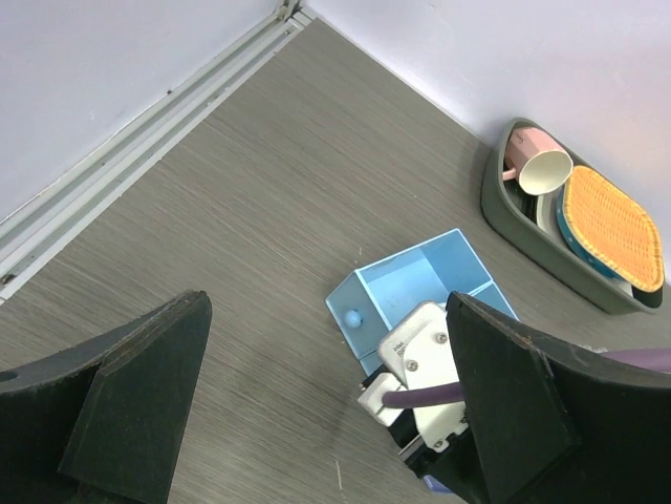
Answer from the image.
Prompt: The blue translucent three-compartment tray at column 441, row 273: how far in front of the fingers, along the direction the hand points? Measure in m.
Response: ~0.232 m.

Prompt: quick check: the blue translucent three-compartment tray at column 441, row 273 left or right of the tool tip
Response: Right.

